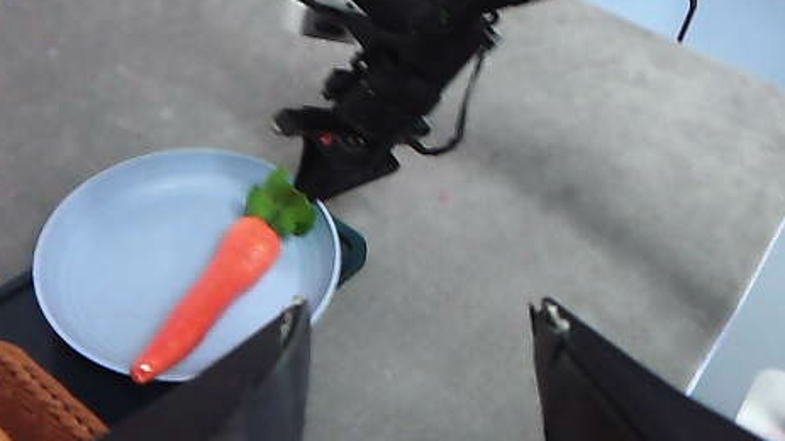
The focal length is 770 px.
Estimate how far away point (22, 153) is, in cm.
65.7
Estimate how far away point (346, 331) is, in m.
0.568
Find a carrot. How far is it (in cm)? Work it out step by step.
Location: (278, 211)
Edge pixels: (134, 362), (297, 191)
Apparent size = √((297 - 134)² + (362 - 191)²) = 236 px
Real size ≈ 17.9 cm
Depth = focal length · real size / apparent size = 770 · 17.9 / 236 = 58.4 cm
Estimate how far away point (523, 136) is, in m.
0.796
